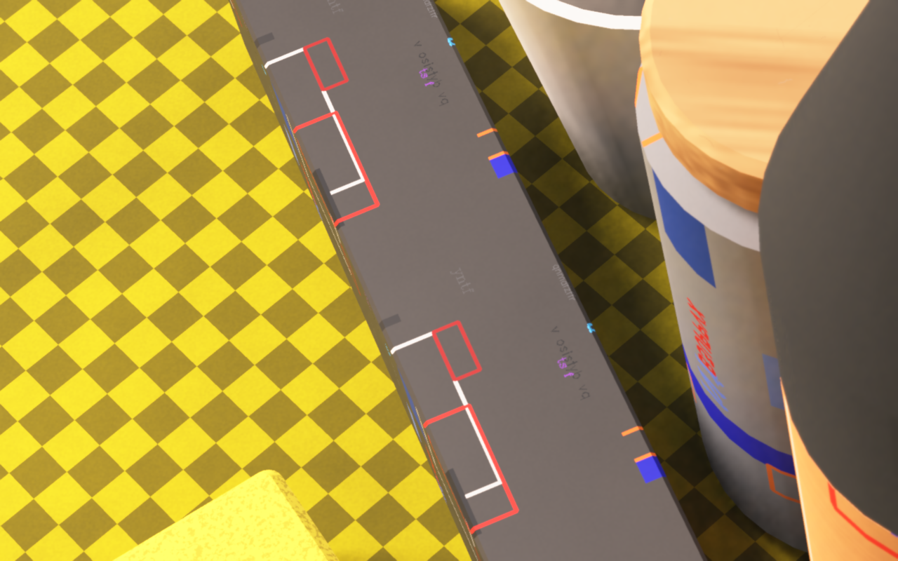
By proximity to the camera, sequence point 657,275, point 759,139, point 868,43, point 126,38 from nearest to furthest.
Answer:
point 868,43 < point 759,139 < point 657,275 < point 126,38

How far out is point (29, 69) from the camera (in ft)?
2.478

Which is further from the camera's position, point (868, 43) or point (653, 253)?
point (653, 253)

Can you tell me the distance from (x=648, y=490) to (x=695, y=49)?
93 mm

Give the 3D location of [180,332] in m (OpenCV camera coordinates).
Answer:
(-0.056, 0.011, 0.710)

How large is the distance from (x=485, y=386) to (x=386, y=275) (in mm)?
33

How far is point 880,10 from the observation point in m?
0.436

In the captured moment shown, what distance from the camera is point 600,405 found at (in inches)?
24.65

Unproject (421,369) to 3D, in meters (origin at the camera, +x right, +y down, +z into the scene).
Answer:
(-0.005, 0.017, 0.637)

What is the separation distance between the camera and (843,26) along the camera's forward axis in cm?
56.0

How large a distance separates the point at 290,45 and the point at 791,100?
0.159 m

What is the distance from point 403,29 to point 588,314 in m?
0.070

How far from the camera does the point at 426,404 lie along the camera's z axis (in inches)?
24.91

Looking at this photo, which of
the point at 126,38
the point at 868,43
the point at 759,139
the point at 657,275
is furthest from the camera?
the point at 126,38

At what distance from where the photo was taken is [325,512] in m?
0.680

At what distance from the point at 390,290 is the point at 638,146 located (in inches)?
2.46

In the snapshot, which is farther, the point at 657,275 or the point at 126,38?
the point at 126,38

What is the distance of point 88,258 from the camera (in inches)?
28.51

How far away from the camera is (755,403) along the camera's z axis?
610 mm

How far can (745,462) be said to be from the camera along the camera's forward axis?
0.635 metres

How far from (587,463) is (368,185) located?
3.10 inches

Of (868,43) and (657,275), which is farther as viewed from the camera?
(657,275)

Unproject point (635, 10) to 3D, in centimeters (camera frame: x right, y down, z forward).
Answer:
(4.0, -5.8, 72.3)
